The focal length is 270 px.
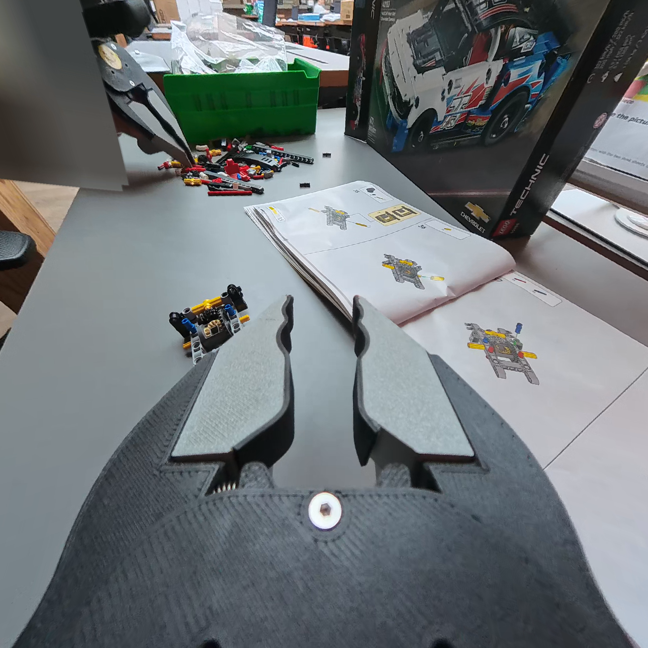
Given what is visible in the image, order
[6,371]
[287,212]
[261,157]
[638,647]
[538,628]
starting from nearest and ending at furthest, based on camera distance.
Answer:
[538,628]
[638,647]
[6,371]
[287,212]
[261,157]

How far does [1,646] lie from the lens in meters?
0.115

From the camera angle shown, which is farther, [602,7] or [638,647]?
[602,7]

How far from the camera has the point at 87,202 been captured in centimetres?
37.7

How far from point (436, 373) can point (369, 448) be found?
0.032 m

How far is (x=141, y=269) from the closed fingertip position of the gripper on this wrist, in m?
0.233

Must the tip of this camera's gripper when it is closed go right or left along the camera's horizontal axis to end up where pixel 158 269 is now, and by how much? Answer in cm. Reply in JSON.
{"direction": "left", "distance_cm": 17.2}

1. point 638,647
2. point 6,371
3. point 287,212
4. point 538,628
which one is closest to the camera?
point 538,628

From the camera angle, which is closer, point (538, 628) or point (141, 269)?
point (538, 628)

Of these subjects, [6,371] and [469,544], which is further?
[6,371]

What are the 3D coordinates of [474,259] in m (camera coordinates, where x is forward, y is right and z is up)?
(0.273, 0.151, 0.065)

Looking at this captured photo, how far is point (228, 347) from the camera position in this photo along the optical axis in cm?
9.6

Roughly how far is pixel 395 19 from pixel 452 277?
0.423 m

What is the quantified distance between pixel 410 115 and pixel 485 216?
0.723ft

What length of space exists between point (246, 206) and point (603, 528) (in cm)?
43.4

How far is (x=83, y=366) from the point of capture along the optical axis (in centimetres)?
20.6

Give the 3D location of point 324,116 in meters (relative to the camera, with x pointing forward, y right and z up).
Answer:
(0.685, 0.002, 0.521)

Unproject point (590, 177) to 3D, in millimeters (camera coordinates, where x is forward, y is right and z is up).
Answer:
(282, 276, 152)

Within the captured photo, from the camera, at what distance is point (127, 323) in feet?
0.769

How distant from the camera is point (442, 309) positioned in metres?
0.242

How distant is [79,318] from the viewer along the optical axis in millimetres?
238

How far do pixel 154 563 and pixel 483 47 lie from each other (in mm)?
442

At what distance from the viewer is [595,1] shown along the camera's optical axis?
19.0 cm

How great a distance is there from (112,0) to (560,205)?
0.594m

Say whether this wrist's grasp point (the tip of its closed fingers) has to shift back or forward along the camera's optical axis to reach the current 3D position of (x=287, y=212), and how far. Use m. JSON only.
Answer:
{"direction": "forward", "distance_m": 0.201}

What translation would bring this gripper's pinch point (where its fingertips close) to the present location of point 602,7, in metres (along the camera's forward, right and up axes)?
(0.035, 0.192, 0.204)

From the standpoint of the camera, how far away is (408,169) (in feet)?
1.438
